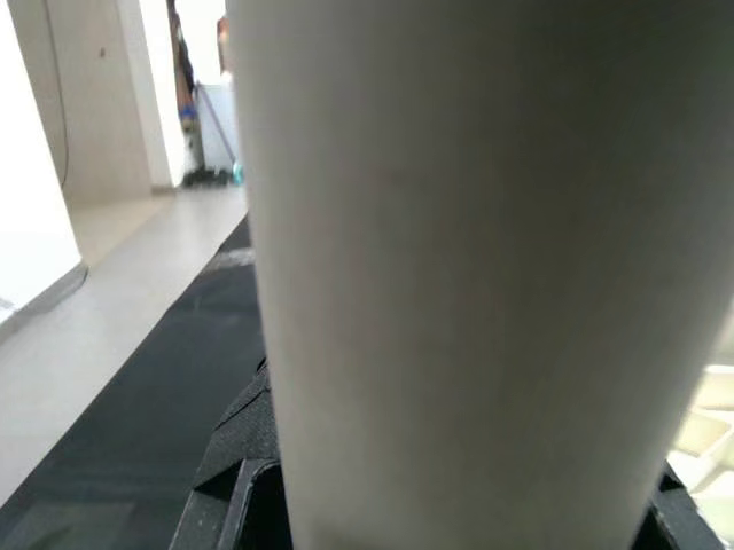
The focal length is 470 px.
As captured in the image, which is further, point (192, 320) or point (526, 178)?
point (192, 320)

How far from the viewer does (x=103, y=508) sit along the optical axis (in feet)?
0.854

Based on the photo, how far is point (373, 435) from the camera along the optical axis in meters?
0.051

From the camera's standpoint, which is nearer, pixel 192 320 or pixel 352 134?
pixel 352 134

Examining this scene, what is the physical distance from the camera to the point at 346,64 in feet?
0.123

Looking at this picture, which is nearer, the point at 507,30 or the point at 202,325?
the point at 507,30

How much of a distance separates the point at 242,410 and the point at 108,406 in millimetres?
317

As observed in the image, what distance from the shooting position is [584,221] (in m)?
0.038

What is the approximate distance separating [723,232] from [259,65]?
1.73 inches

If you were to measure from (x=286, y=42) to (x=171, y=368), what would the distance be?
379 mm

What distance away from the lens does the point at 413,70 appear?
3.6 centimetres

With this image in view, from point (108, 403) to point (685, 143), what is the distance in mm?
382

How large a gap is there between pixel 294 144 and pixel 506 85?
0.062ft

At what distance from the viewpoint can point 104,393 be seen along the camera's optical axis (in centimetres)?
34.4

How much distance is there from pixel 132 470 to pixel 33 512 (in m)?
0.050

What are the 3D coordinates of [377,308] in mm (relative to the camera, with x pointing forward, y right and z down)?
(44, 1, 4)

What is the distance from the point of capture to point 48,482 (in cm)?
27.6

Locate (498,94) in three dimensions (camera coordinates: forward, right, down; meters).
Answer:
(0.035, 0.010, -0.013)

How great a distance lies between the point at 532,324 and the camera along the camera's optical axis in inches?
1.66

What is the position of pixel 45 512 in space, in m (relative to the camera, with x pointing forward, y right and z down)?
(0.258, -0.177, 0.135)

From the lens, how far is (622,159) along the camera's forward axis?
37 millimetres
